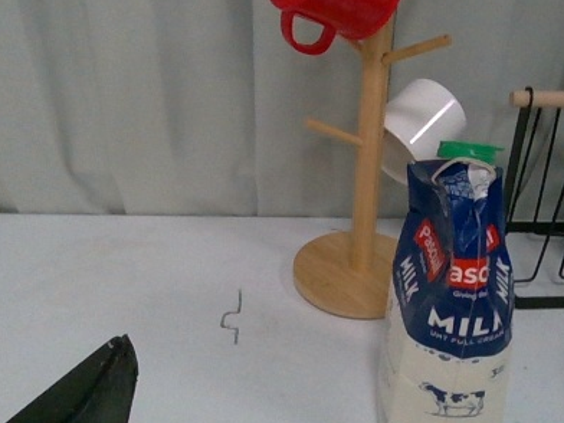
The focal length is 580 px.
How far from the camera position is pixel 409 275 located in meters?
0.336

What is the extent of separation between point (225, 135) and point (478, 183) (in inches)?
13.24

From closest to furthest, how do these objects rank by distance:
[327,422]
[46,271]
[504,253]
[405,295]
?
[504,253]
[405,295]
[327,422]
[46,271]

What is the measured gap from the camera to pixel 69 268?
560 millimetres

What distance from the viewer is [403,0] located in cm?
47.7

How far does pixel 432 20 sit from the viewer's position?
48.7 cm

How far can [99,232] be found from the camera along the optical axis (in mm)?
614

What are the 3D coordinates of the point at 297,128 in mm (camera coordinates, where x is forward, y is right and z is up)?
(552, 15, 79)

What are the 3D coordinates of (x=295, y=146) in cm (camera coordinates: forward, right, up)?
(56.4, 1.4, 6.4)

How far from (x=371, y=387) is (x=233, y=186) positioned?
268 mm

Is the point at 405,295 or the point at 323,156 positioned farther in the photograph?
the point at 323,156

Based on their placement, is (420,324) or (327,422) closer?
(420,324)

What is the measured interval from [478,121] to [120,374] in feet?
1.689

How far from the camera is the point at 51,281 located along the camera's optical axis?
0.543 m

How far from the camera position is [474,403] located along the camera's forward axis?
32.4 centimetres

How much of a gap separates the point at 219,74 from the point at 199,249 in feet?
0.573

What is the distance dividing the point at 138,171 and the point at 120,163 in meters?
0.020

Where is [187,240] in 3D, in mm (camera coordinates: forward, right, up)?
(598, -97, -31)

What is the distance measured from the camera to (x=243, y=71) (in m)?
0.531

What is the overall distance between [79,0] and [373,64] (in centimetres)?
26.1

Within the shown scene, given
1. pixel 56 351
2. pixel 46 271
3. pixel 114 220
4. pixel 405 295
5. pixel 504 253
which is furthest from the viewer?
pixel 114 220

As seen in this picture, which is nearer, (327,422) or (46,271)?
(327,422)

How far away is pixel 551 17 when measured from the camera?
501 millimetres
